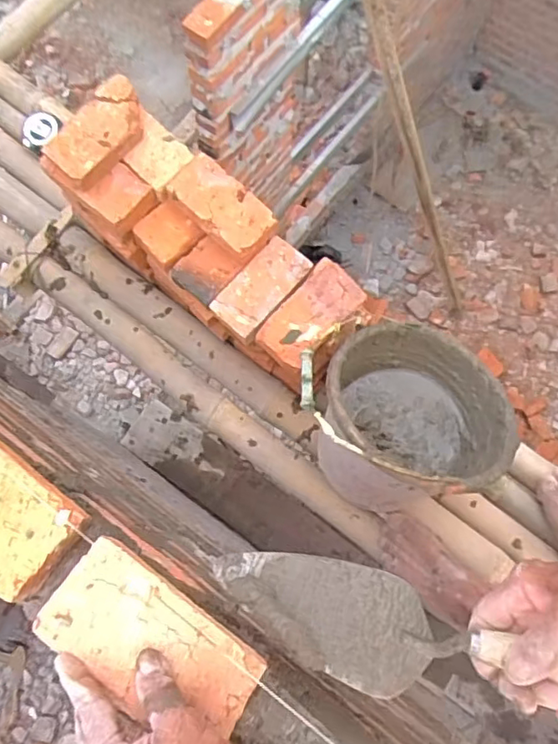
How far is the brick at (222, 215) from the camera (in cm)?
86.3
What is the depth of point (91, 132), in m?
0.824
